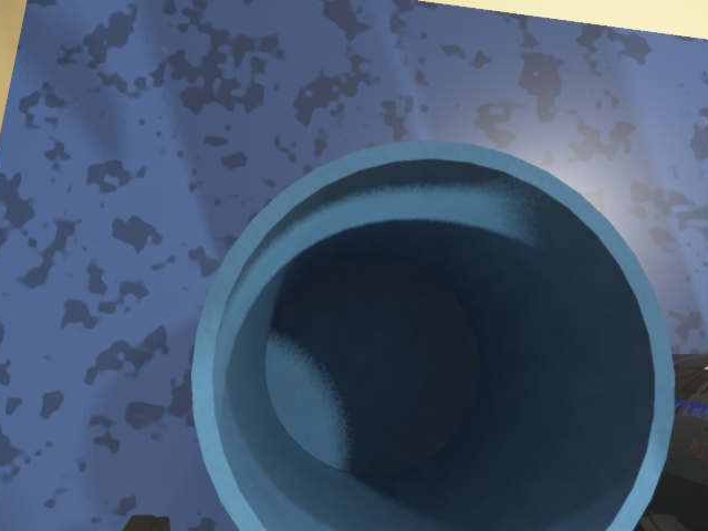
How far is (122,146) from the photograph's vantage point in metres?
0.203

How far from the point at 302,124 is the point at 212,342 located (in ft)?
0.422

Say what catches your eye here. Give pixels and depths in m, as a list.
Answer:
- mug (433,354): 0.196 m

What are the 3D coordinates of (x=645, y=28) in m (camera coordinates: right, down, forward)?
(0.100, -0.081, 0.221)

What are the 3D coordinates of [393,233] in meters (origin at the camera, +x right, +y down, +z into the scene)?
(0.010, -0.008, 0.161)

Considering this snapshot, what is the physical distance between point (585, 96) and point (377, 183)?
136 millimetres

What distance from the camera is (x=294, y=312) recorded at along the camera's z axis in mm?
196

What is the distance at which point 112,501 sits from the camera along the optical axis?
18.9 cm

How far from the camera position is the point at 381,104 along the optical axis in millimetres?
211

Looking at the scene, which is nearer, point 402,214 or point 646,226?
point 402,214

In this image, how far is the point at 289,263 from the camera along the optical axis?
0.463 ft

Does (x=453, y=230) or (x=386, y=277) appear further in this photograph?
(x=386, y=277)

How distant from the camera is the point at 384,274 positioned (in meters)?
0.199

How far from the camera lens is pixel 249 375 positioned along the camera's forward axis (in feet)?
0.475

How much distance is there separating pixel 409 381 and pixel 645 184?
10.2cm

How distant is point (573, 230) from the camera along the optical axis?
10.4 cm

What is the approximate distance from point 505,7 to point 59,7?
149 mm

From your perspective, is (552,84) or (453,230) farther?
(552,84)
